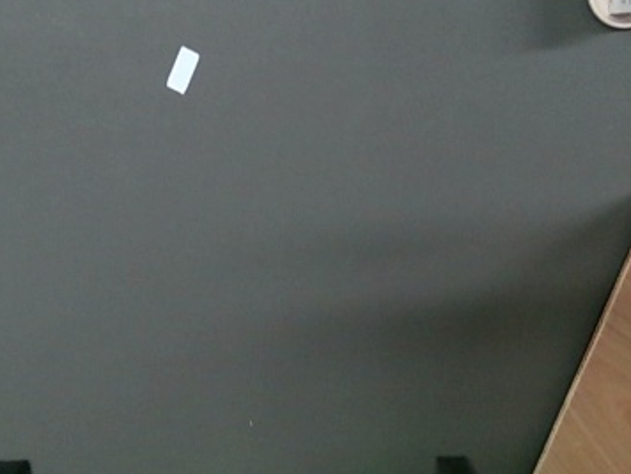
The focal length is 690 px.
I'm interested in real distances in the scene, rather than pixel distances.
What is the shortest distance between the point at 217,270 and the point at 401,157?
203mm

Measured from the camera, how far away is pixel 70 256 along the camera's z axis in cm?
64.2

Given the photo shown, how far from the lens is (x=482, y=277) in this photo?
0.675 metres

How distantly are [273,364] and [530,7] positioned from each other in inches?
16.00

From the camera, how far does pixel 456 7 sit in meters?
0.603

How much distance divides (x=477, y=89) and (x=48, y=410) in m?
0.522

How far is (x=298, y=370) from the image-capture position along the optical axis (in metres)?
0.690

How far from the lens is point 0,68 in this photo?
591 mm

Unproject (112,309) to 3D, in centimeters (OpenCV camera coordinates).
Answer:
(-19.8, 7.1, 66.0)

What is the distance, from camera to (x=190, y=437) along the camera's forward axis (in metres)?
0.704

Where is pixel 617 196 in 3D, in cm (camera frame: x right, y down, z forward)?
(28.3, -3.8, 66.1)

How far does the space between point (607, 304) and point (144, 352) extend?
458mm

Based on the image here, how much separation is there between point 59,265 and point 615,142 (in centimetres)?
53.3

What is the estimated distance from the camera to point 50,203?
2.056 ft

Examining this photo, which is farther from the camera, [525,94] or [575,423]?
[575,423]

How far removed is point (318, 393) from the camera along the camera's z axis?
698mm

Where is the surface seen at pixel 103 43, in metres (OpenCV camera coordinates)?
(-0.185, -0.169, 0.591)

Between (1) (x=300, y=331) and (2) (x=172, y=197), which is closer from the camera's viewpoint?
(2) (x=172, y=197)

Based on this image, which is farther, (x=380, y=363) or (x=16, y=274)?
(x=380, y=363)

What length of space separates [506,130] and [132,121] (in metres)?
0.339

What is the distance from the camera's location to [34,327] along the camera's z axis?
65.9 cm
